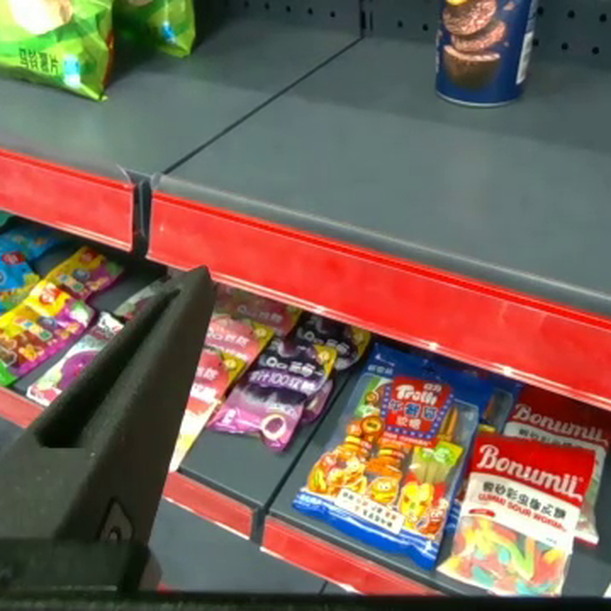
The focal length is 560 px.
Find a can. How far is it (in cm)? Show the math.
Position in the image: (481, 51)
Opposite edges: (437, 53), (530, 53)
Apparent span = 530 - 437 = 93 px
Actual span ~ 6.4 cm
Depth = focal length * actual span / apparent span = 560 * 6.4 / 93 = 38.5 cm
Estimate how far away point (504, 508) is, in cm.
57.1
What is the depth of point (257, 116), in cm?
38.1
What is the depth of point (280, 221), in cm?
28.5
